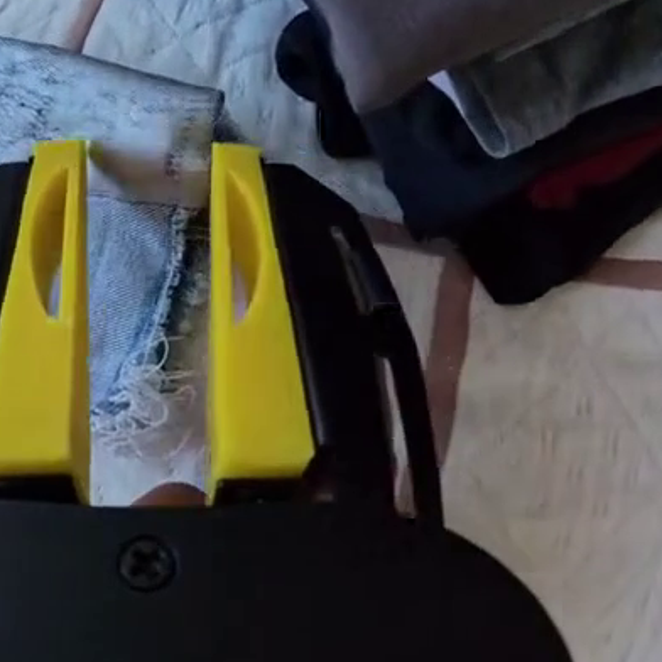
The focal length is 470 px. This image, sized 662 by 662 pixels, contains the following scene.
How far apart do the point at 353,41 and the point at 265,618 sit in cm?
8.3

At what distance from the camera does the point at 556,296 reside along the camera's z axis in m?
0.170

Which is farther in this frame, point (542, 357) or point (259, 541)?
point (542, 357)

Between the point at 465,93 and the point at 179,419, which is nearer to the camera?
the point at 465,93

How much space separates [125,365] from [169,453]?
3.3cm

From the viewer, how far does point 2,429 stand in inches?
2.21

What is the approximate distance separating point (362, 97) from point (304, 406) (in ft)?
0.179

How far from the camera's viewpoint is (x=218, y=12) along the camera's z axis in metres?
0.180

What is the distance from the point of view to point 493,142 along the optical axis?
10.5cm

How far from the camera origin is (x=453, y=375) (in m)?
0.165

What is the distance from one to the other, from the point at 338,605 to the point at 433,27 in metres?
0.081

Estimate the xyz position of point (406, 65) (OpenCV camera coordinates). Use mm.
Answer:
(15, -43, 74)

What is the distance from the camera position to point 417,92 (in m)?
0.123

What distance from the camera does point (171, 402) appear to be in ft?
0.498

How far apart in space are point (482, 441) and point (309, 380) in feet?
0.347

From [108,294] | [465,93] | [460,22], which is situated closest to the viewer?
[460,22]

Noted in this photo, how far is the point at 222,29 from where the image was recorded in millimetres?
179

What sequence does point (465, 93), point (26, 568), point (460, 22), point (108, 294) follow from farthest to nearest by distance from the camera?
1. point (108, 294)
2. point (465, 93)
3. point (460, 22)
4. point (26, 568)

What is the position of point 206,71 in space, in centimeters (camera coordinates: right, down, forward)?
(-4.8, -10.9, 17.6)

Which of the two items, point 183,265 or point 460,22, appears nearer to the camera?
point 460,22

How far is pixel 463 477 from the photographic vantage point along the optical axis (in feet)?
0.526

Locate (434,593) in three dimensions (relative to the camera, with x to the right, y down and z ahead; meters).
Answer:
(0.015, 0.033, 0.058)

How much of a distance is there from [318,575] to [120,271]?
0.426 ft
